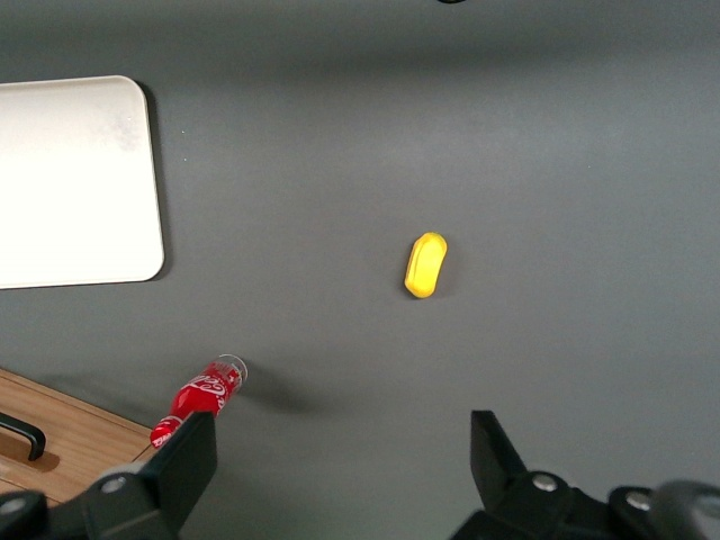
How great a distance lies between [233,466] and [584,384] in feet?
1.676

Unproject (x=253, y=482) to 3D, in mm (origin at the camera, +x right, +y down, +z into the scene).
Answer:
(-162, 307, 625)

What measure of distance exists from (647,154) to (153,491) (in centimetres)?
64.9

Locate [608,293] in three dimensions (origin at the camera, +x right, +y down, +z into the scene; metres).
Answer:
(0.328, 0.030, 0.581)

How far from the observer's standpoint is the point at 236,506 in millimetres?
630

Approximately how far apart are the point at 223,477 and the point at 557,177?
0.625 metres

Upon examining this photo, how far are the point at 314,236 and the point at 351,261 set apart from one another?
5.9cm

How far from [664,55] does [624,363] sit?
1.325 ft

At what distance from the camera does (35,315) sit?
1.961 ft

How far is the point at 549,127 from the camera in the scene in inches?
21.82

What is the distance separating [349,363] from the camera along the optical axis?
600 mm

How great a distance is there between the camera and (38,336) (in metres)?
0.602

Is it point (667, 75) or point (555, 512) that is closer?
point (555, 512)

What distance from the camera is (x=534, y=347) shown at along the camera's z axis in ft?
1.942

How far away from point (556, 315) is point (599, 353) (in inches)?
3.24

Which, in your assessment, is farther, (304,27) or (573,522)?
(304,27)

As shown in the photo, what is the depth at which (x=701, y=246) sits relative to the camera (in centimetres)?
57.1

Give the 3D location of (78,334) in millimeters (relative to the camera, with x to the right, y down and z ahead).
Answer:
(-401, 90, 601)

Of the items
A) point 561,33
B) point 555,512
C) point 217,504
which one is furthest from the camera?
point 217,504

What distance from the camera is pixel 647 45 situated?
1.772 ft

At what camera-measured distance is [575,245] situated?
0.573 metres

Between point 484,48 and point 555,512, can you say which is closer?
point 555,512

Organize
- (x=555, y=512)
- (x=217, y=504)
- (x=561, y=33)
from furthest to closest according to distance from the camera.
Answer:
(x=217, y=504) → (x=561, y=33) → (x=555, y=512)
